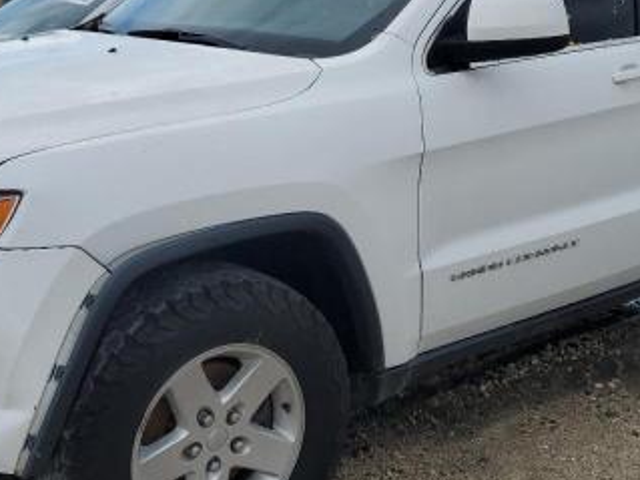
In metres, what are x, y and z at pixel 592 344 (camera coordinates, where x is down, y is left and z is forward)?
(0.44, -1.15, 4.75)

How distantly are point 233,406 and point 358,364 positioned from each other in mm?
491

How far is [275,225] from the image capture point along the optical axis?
2690 millimetres

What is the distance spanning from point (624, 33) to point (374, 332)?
1.47m

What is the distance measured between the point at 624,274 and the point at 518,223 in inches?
25.7

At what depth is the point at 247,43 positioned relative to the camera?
3179 millimetres

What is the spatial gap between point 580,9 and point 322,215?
135cm

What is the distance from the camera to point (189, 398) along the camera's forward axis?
8.64 ft

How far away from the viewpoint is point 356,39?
120 inches

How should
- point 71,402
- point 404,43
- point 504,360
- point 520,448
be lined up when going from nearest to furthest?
1. point 71,402
2. point 404,43
3. point 520,448
4. point 504,360

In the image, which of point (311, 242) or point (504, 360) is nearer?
point (311, 242)

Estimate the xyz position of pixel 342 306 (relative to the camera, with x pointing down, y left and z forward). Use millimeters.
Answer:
(179, -59, 3021)

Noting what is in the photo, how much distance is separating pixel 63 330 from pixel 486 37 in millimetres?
1373

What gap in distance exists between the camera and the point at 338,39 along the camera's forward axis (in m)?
3.07

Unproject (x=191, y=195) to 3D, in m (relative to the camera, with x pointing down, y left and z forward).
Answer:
(-0.10, 0.30, 2.54)

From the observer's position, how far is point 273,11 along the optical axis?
3.35 m

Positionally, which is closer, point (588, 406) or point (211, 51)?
point (211, 51)

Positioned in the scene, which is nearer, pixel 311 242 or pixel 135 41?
pixel 311 242

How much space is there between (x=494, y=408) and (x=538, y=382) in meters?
0.33

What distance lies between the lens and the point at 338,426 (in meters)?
2.94

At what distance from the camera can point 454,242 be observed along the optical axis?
3.14m

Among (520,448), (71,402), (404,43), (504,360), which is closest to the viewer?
(71,402)

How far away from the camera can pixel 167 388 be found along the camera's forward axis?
2.58 m
